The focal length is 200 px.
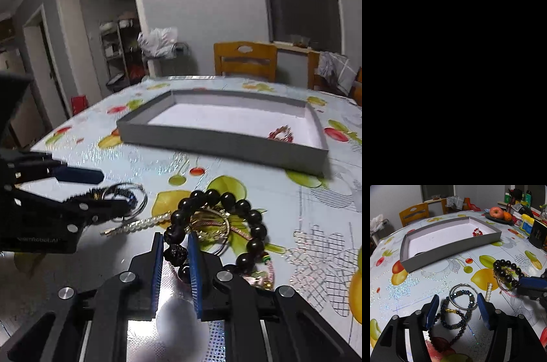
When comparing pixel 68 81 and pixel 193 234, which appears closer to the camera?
pixel 193 234

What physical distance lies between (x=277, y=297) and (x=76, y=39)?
275.0 cm

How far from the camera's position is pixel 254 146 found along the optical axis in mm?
214

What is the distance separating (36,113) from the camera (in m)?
2.658

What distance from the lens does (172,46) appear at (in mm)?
1083

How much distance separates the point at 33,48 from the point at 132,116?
348.3 cm

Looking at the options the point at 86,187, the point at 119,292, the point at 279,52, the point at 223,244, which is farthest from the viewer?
the point at 279,52

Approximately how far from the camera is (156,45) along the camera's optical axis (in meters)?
1.087

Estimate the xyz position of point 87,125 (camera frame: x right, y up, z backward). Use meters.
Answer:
(-0.215, 0.131, -0.417)

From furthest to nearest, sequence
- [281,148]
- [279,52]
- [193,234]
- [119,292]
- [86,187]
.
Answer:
[279,52]
[86,187]
[281,148]
[193,234]
[119,292]

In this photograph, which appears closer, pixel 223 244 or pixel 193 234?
pixel 193 234

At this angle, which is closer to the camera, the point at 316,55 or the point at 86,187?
the point at 86,187

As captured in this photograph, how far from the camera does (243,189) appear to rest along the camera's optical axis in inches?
7.79

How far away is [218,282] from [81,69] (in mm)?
2674

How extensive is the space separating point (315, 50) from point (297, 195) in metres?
1.297

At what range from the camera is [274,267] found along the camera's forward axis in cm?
12.7

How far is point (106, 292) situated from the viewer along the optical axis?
2.57 inches

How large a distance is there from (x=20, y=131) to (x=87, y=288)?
142.82 inches

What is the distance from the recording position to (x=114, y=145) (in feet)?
1.021

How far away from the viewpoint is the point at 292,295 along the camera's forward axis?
0.060m

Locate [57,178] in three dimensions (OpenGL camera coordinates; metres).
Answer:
(-0.121, 0.004, -0.169)

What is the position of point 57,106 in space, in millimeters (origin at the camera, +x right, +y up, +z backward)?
(-2141, 1331, -2830)

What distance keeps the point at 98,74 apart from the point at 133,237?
2.740 metres
